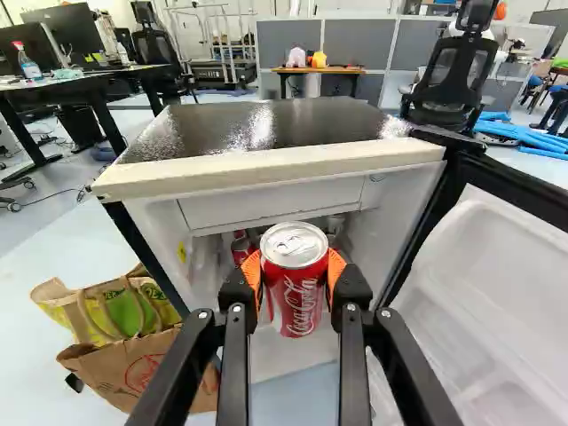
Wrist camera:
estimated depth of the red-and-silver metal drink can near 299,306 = 0.180 m
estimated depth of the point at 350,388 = 0.086 m
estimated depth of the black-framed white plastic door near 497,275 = 0.256 m
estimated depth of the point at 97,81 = 1.356 m
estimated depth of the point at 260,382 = 0.738 m
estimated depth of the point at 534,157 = 2.234 m
